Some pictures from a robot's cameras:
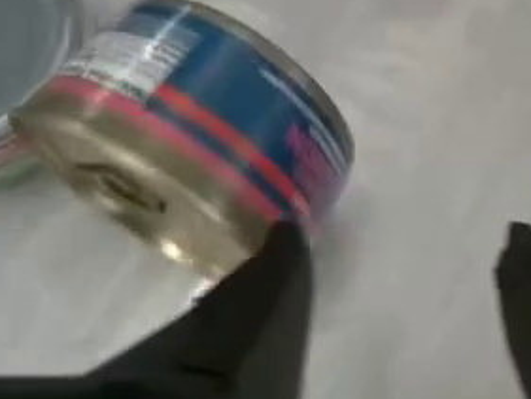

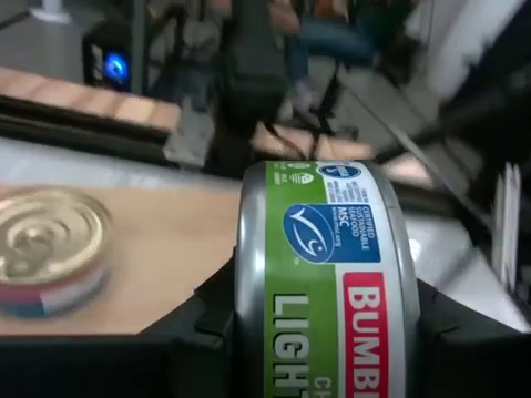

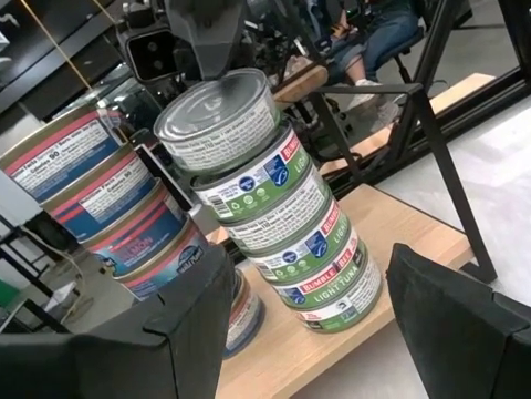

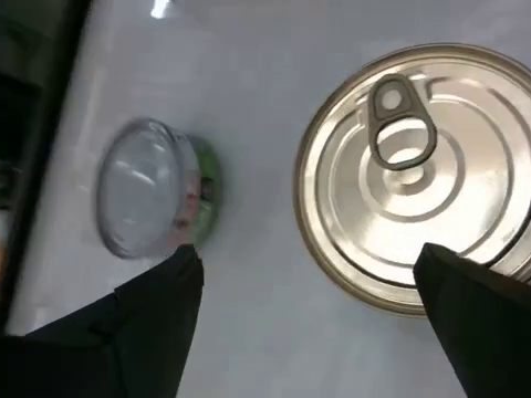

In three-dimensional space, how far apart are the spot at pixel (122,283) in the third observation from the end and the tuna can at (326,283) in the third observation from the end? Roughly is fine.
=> roughly 9 in
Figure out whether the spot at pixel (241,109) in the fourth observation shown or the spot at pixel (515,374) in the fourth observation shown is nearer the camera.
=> the spot at pixel (515,374) in the fourth observation shown
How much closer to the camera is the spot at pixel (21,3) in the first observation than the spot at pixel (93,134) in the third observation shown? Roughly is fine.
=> 3 in
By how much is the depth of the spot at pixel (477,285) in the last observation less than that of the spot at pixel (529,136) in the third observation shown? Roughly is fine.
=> 13 in
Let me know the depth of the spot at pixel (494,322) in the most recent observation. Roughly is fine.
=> roughly 3 in
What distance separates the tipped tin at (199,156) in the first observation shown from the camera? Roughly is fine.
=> roughly 5 in
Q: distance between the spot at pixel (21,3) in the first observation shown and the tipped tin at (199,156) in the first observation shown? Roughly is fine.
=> roughly 4 in
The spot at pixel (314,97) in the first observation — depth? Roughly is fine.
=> roughly 6 in
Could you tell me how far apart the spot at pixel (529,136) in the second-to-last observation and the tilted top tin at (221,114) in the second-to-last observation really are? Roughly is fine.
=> roughly 15 in
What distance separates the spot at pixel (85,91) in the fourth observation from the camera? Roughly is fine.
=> roughly 12 in
